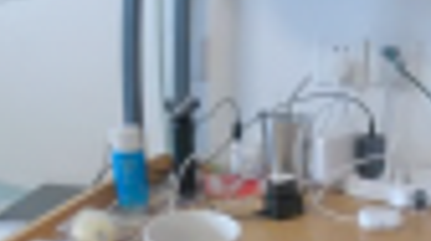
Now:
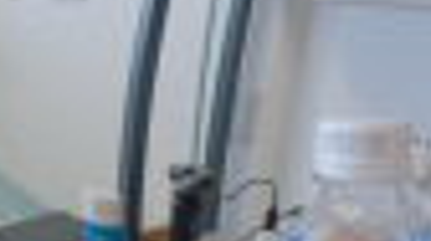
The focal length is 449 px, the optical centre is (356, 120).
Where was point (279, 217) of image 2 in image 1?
[243, 129]
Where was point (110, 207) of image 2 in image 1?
[130, 138]
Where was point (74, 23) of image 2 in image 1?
[25, 16]
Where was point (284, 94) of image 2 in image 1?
[228, 35]
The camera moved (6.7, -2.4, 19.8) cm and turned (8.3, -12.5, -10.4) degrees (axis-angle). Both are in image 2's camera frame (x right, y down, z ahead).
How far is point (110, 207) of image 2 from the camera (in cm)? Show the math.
In image 1: (130, 138)
Lens distortion: too large to triangulate
Depth ~ 38.6 cm
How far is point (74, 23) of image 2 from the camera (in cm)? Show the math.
In image 1: (25, 16)
Lens distortion: too large to triangulate
Depth ~ 82.1 cm
